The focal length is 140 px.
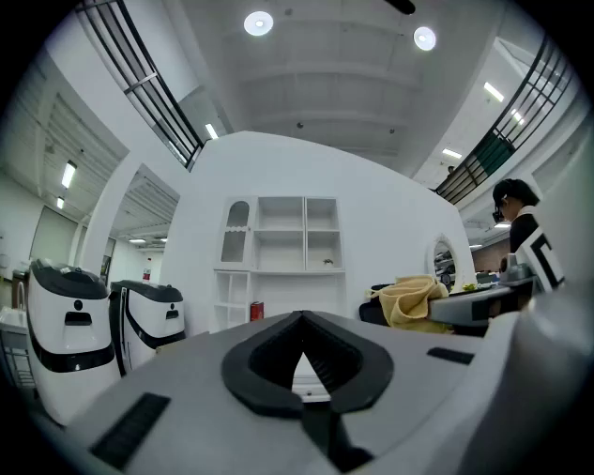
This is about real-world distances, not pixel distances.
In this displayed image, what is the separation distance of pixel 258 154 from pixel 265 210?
1042mm

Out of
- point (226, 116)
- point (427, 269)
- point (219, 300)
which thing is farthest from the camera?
point (226, 116)

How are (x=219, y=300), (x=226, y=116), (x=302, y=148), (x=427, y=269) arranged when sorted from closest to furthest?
1. (x=219, y=300)
2. (x=427, y=269)
3. (x=302, y=148)
4. (x=226, y=116)

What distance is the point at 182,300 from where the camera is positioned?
3.471 ft

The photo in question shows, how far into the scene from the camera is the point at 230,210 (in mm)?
1132

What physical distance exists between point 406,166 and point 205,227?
490.9cm

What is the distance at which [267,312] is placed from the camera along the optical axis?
1.093m

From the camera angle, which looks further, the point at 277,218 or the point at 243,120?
the point at 243,120

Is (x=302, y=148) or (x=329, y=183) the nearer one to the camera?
(x=329, y=183)

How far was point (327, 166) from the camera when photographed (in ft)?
5.248

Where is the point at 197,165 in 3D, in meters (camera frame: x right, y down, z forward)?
(-1.614, -1.167, 1.882)

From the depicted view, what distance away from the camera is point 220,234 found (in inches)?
41.50

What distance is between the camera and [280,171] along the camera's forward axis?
1.614 meters

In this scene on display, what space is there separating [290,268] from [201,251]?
3.239 feet

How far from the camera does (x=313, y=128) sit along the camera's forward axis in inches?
117.83

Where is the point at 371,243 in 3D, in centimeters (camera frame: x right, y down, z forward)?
(69.4, 5.7, 123.4)

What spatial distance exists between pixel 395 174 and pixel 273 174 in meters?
1.573

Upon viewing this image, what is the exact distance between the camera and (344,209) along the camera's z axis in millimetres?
1369

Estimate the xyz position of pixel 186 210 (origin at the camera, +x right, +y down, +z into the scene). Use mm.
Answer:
(-1456, -354, 1574)

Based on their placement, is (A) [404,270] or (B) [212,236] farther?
(B) [212,236]

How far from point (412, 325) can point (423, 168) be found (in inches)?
184.56

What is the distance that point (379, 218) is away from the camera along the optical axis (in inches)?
51.88

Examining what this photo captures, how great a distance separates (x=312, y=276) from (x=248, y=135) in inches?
96.17
